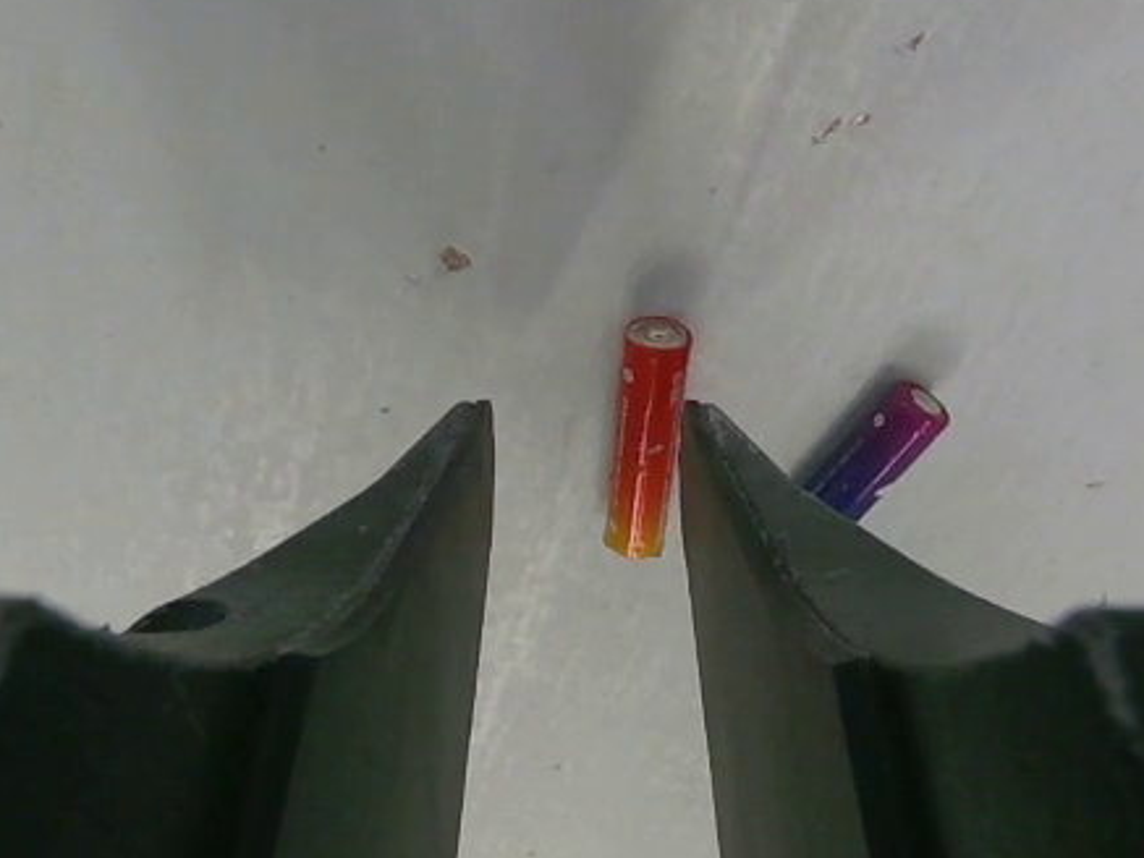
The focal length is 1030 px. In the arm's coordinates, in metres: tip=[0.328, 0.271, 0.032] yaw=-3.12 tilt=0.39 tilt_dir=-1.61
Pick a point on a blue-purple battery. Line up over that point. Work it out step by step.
Blue-purple battery: pixel (891, 438)
Going straight down, the gripper lands at: (583, 365)
Offset right in the picture ≈ 0.050 m
Offset up in the picture ≈ -0.012 m
Picture right, in the arm's axes = (cos(yaw), sin(yaw)) = (cos(-3.12), sin(-3.12)) = (-1.000, -0.022)
Picture up, in the arm's axes = (-sin(yaw), cos(yaw)) = (0.022, -1.000)
Move = offset right × picture right + offset up × picture up = 0.050 × (-1.000, -0.022) + (-0.012) × (0.022, -1.000) = (-0.050, 0.011) m
New position = tip + move = (0.328, 0.271) + (-0.050, 0.011) = (0.278, 0.282) m
Distance to move = √((-0.050)² + 0.011²) = 0.051 m
Lined up to begin with (within 0.02 m)? 0.051 ≥ 0.02, so no
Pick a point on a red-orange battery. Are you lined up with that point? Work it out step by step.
Red-orange battery: pixel (653, 341)
Going straight down, the gripper lands at: (583, 365)
Offset right in the picture ≈ 0.011 m
Offset up in the picture ≈ 0.007 m
Picture right, in the arm's axes = (cos(yaw), sin(yaw)) = (cos(-3.12), sin(-3.12)) = (-1.000, -0.022)
Picture up, in the arm's axes = (-sin(yaw), cos(yaw)) = (0.022, -1.000)
Move = offset right × picture right + offset up × picture up = 0.011 × (-1.000, -0.022) + 0.007 × (0.022, -1.000) = (-0.011, -0.007) m
New position = tip + move = (0.328, 0.271) + (-0.011, -0.007) = (0.317, 0.264) m
Distance to move = √((-0.011)² + (-0.007)²) = 0.013 m
Lined up (within 0.02 m)? 0.013 < 0.02, so yes
